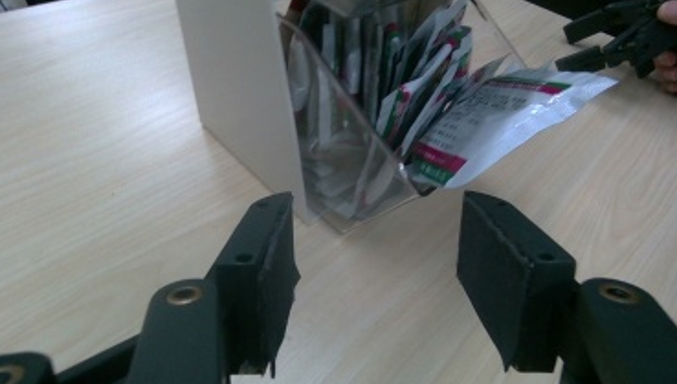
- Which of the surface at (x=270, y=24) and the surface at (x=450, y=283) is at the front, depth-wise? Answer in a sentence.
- In the comparison between the surface at (x=270, y=24) and the surface at (x=450, y=283), the closer to the camera is the surface at (x=270, y=24).
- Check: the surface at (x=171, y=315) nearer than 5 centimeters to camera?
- no
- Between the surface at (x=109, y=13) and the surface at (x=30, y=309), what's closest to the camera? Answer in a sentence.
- When the surface at (x=109, y=13) and the surface at (x=30, y=309) are compared by distance to the camera, the closer is the surface at (x=30, y=309).
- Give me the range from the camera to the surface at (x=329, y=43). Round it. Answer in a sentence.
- Seen from the camera, the surface at (x=329, y=43) lies at a depth of 20 centimeters.
